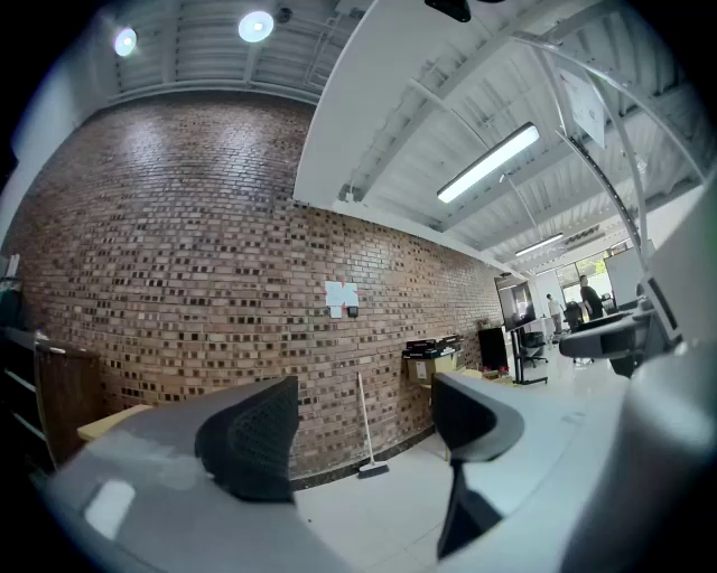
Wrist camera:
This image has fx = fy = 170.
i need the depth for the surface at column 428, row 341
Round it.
139 cm
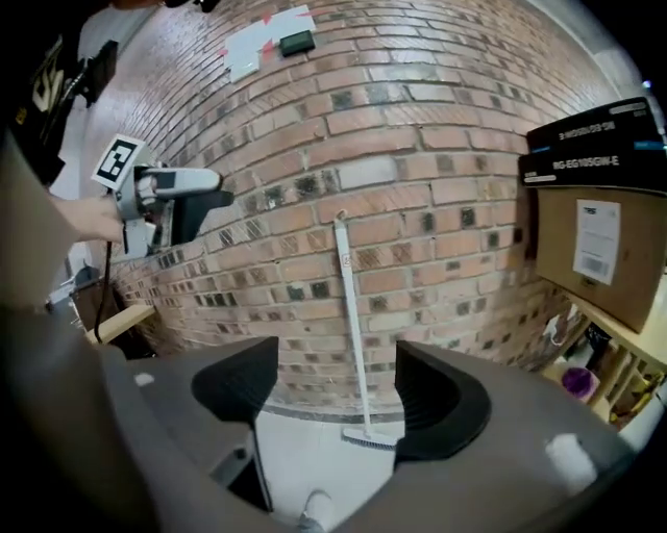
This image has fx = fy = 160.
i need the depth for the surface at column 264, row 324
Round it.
45 cm
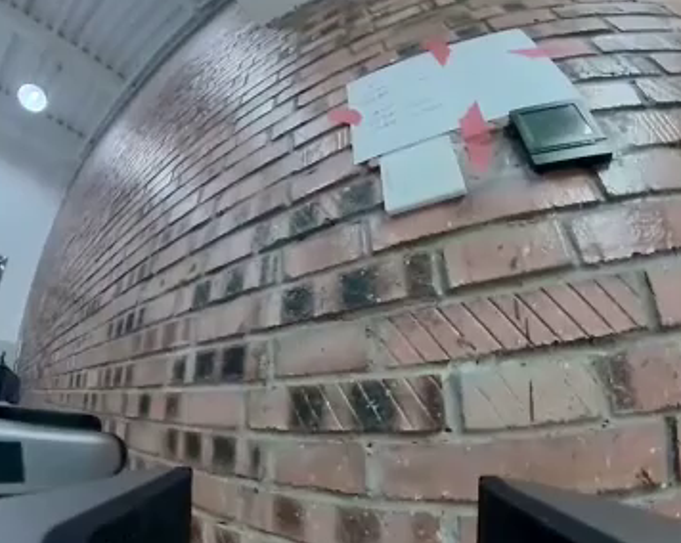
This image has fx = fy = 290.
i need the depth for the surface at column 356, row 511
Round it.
20 cm
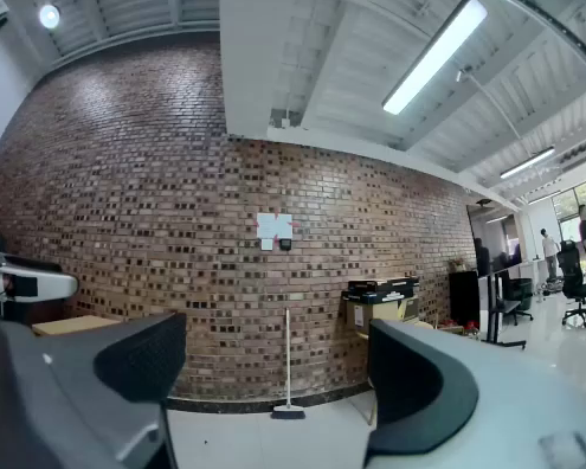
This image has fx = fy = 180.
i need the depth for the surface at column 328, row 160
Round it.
178 cm
